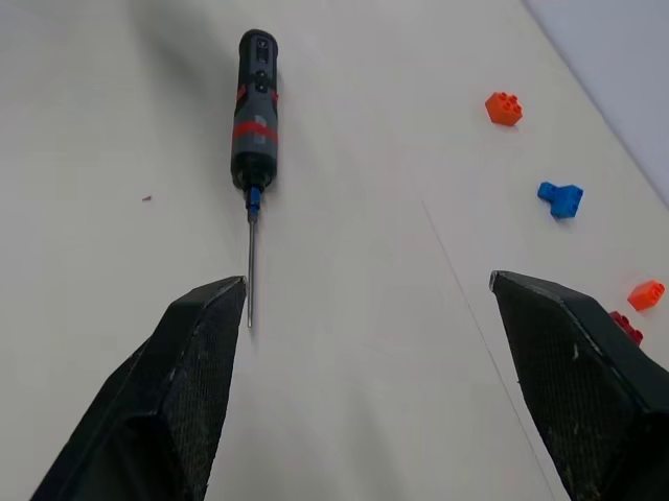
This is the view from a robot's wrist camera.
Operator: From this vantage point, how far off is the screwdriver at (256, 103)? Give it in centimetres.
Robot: That's 30.7 centimetres.
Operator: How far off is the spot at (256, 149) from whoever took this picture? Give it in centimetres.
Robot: 28.7 centimetres from the camera.
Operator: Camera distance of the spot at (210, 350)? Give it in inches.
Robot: The camera is 3.0 inches from the spot at (210, 350).
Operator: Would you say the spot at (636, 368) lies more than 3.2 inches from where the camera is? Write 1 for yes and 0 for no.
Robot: 0
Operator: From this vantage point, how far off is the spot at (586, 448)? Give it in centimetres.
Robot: The depth is 6.6 centimetres.
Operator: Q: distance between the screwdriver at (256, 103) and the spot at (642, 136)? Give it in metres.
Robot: I get 0.532 metres.
